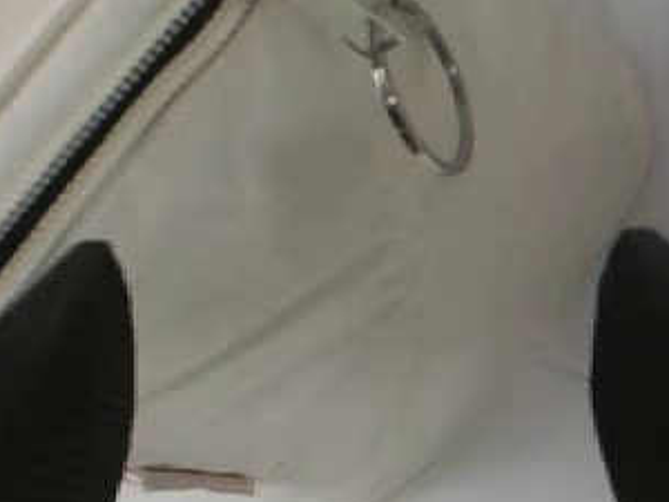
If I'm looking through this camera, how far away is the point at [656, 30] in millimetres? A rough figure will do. Looks like 277 millimetres.
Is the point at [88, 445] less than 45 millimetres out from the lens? no
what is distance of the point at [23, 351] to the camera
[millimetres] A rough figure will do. 96 millimetres.
